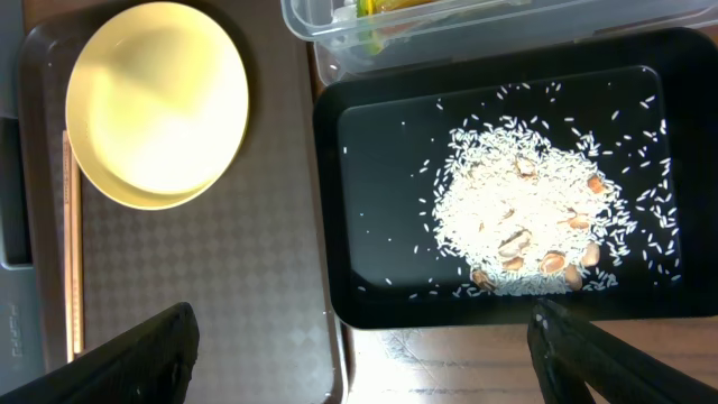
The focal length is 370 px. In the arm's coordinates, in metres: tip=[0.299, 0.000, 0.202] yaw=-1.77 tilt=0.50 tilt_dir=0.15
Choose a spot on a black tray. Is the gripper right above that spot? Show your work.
Black tray: pixel (662, 63)
Spot straight below the gripper: (402, 252)
Gap right in the picture: about 0.185 m
Gap up in the picture: about 0.139 m
Picture right, in the arm's axes = (cos(yaw), sin(yaw)) = (cos(-1.77), sin(-1.77)) = (-0.198, -0.980)
Picture up, in the arm's axes = (-sin(yaw), cos(yaw)) = (0.980, -0.198)
Move = gap right * picture right + gap up * picture up = 0.185 * (-0.198, -0.980) + 0.139 * (0.980, -0.198) = (0.100, -0.209) m
Goal = tip + move = (0.299, 0.000) + (0.100, -0.209) = (0.399, -0.209) m
Distance to move = sqrt(0.100^2 + (-0.209)^2) = 0.232 m
Lined up (within 0.02 m)? 0.232 >= 0.02, so no
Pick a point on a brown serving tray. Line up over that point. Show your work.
Brown serving tray: pixel (222, 253)
Spot straight below the gripper: (402, 252)
Gap right in the picture: about -0.163 m
Gap up in the picture: about -0.006 m
Picture right, in the arm's axes = (cos(yaw), sin(yaw)) = (cos(-1.77), sin(-1.77)) = (-0.198, -0.980)
Picture up, in the arm's axes = (-sin(yaw), cos(yaw)) = (0.980, -0.198)
Move = gap right * picture right + gap up * picture up = -0.163 * (-0.198, -0.980) + (-0.006) * (0.980, -0.198) = (0.026, 0.161) m
Goal = tip + move = (0.299, 0.000) + (0.026, 0.161) = (0.325, 0.161) m
Distance to move = sqrt(0.026^2 + 0.161^2) = 0.163 m
Lined up to begin with (within 0.02 m)? 0.163 >= 0.02, so no
